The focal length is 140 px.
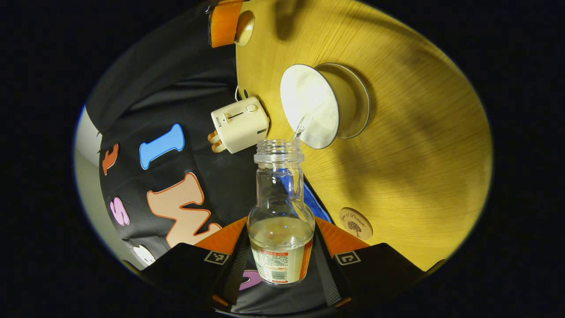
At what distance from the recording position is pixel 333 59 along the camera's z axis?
0.12m

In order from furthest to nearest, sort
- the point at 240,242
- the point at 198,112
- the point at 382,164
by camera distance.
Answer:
1. the point at 198,112
2. the point at 382,164
3. the point at 240,242

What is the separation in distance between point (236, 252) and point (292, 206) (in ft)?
0.19

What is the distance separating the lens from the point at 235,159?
491 millimetres

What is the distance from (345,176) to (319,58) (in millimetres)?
219

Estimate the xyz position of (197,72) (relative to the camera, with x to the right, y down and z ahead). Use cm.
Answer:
(-35.1, -41.6, 38.6)

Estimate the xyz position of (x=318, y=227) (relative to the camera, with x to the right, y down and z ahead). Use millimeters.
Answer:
(33, 69, 114)

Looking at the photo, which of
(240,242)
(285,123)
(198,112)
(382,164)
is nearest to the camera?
(240,242)

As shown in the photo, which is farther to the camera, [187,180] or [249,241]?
[187,180]

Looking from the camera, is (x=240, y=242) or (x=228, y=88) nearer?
(x=240, y=242)

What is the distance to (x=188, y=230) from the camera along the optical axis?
377mm

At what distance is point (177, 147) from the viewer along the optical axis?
436 mm

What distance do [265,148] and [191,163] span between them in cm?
47.1

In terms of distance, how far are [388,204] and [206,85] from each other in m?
0.70

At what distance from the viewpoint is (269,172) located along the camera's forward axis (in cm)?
9.9

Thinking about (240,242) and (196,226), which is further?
(196,226)

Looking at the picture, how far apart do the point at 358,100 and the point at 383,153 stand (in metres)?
0.08

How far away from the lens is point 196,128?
47.5cm

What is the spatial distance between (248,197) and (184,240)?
13.43 inches

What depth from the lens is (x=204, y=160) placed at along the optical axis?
45.8 centimetres

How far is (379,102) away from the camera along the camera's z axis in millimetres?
111

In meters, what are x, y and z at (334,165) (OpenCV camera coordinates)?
(0.096, 0.008, 0.247)

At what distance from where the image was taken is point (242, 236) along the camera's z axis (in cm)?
10.0
